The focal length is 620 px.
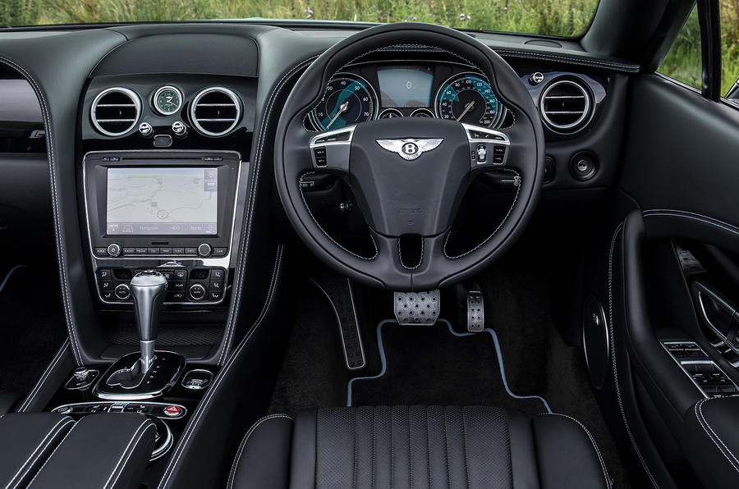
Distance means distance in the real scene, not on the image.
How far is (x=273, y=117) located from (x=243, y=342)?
0.57 m

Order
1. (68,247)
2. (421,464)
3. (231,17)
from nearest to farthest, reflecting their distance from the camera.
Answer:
(421,464)
(68,247)
(231,17)

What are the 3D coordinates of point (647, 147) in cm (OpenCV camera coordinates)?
(72, -25, 161)

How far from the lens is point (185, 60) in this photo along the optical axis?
5.40 ft

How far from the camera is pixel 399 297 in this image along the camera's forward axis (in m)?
1.80

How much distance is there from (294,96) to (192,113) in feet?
1.33

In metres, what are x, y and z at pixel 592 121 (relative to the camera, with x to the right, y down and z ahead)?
(0.62, -0.34, 1.72)

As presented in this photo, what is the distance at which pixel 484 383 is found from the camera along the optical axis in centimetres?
218

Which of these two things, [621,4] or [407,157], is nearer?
[407,157]

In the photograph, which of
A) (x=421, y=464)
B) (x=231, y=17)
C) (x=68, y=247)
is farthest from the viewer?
(x=231, y=17)

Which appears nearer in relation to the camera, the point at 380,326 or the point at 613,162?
the point at 613,162

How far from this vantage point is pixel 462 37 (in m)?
1.27

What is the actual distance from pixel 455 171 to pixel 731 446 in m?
0.69

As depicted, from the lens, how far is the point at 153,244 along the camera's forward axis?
61.9 inches

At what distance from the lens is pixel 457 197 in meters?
1.32

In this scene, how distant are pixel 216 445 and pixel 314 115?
32.6 inches

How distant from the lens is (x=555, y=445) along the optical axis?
1.21 metres

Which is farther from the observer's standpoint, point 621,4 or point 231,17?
point 231,17

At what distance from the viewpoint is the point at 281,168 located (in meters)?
1.30

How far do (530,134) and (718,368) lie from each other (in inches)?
25.4

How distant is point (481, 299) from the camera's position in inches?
86.4

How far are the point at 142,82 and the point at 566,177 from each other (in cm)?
118

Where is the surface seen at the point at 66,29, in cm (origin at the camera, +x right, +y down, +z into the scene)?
(-103, -73, 212)
